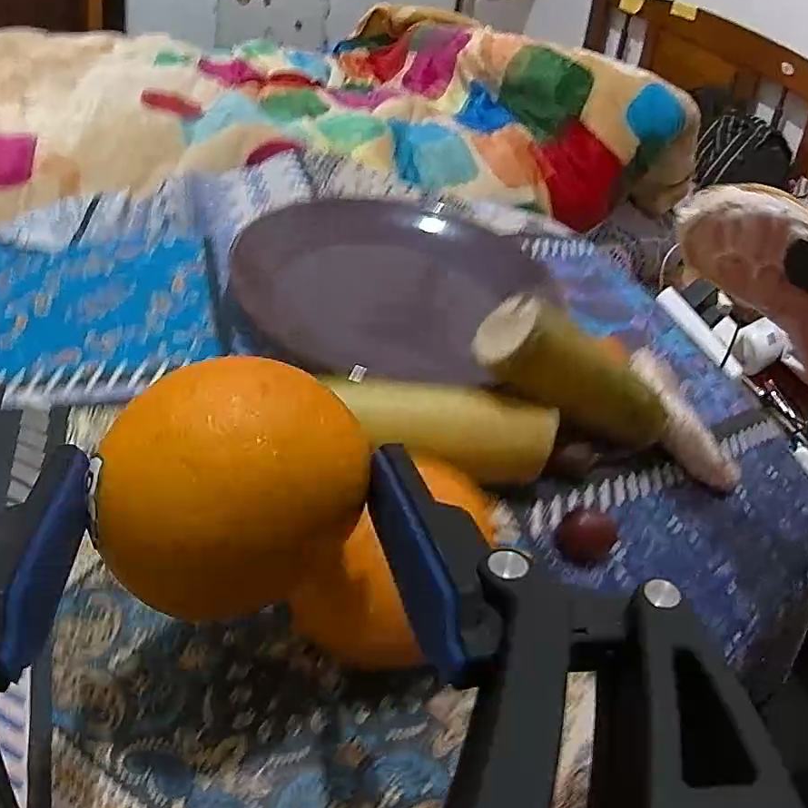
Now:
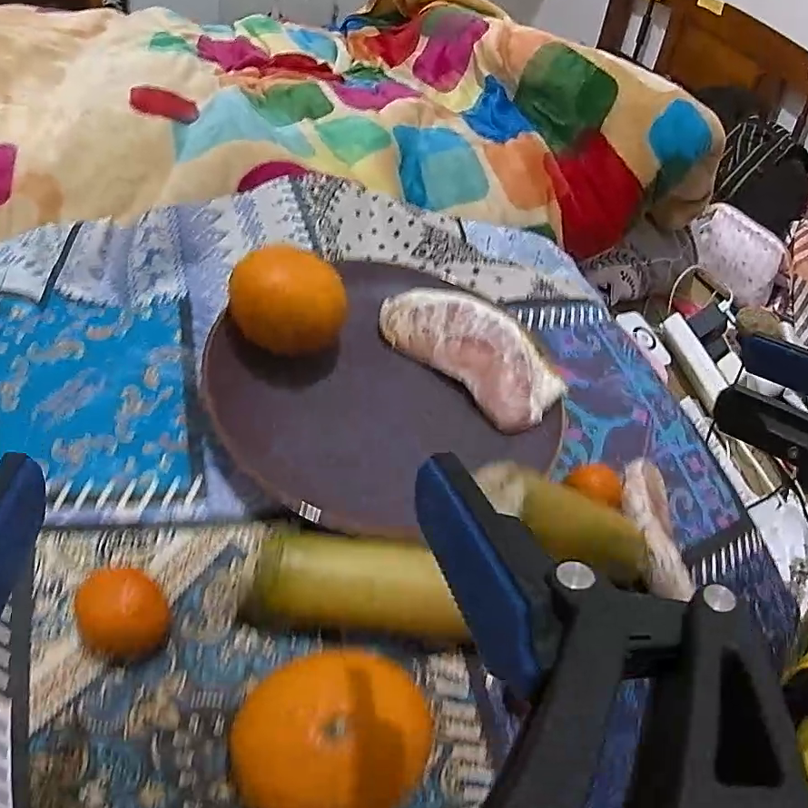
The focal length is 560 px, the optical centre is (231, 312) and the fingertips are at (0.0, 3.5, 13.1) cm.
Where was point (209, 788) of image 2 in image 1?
[257, 645]
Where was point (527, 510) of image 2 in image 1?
[541, 342]
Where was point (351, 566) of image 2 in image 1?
[392, 402]
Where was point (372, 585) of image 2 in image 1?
[414, 414]
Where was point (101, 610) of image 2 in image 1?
[140, 443]
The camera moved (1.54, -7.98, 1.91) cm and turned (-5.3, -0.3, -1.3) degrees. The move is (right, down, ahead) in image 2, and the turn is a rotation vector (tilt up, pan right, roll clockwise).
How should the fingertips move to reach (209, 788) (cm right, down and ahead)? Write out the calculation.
Match in image 1: (257, 645)
Lens distortion: too large to triangulate
Estimated depth ≈ 14.7 cm
Right of the camera ≈ -0.8 cm
Down from the camera ≈ 17.2 cm
From the fingertips = (right, down, depth) − fingertips = (-0.8, 17.2, 14.7) − (0.0, 3.5, 13.1) = (-0.8, 13.7, 1.6) cm
Would the fingertips close on that exact spot? no
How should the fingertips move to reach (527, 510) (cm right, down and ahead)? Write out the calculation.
Match in image 1: (541, 342)
Lens distortion: too large to triangulate
Estimated depth ≈ 17.0 cm
Right of the camera ≈ 10.6 cm
Down from the camera ≈ 7.1 cm
From the fingertips = (right, down, depth) − fingertips = (10.6, 7.1, 17.0) − (0.0, 3.5, 13.1) = (10.6, 3.6, 3.9) cm
Would the fingertips close on that exact spot? no
